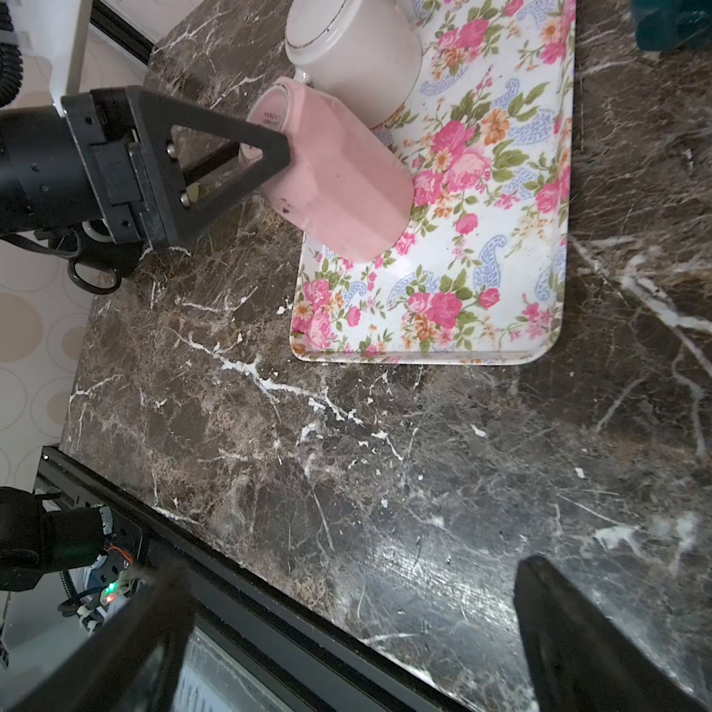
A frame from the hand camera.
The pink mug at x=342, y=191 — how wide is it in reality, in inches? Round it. Around 3 inches across.
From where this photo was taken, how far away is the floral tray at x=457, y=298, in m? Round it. 0.27 metres from the camera.
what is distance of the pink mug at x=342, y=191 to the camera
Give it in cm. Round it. The depth is 26 centimetres.
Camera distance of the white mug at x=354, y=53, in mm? It's 289 millimetres away.
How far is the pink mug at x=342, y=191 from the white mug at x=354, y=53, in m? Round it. My estimate is 0.11 metres.
